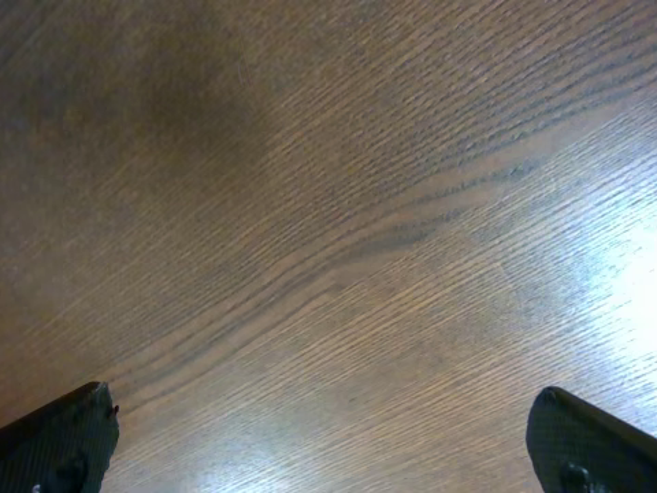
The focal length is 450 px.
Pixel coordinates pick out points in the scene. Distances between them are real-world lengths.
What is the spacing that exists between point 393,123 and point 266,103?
5.4 centimetres

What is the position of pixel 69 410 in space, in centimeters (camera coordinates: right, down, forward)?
(-4.6, 2.9, 7.8)

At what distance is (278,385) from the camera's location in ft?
0.751

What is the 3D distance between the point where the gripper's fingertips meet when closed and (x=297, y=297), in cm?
11.9

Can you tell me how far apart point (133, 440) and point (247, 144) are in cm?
18.3

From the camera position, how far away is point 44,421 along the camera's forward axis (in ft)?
0.237

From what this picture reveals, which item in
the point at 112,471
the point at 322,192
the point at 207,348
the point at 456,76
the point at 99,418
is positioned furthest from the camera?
the point at 112,471

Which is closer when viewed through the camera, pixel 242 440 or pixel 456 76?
pixel 456 76

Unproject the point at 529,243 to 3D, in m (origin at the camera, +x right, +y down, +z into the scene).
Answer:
(0.086, -0.002, 0.192)

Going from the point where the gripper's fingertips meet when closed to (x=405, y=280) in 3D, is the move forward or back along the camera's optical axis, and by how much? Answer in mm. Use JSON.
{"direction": "forward", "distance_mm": 109}

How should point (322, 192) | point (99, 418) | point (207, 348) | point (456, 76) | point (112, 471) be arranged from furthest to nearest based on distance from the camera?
1. point (112, 471)
2. point (207, 348)
3. point (322, 192)
4. point (456, 76)
5. point (99, 418)

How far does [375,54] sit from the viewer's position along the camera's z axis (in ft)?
0.580

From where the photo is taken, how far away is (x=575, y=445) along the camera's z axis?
3.13 inches

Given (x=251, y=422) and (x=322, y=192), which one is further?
(x=251, y=422)

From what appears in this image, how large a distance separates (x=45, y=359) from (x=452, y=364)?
21.8 centimetres

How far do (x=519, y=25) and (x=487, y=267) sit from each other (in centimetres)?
9.8

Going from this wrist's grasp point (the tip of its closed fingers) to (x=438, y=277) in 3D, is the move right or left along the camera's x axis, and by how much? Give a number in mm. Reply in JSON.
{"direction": "right", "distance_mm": 51}

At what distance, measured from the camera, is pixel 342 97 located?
18.3 cm

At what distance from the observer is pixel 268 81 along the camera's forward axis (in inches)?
7.27

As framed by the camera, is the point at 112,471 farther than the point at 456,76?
Yes

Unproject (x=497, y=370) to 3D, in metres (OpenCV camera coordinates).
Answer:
(0.080, 0.059, 0.212)

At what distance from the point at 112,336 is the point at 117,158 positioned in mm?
94

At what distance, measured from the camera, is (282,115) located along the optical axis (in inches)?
7.40

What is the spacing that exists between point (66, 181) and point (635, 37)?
248mm

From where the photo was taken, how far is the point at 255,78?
18.5 cm

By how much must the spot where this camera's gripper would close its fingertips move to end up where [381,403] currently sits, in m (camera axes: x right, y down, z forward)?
(0.028, 0.045, 0.130)

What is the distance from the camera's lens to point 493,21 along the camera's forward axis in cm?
16.9
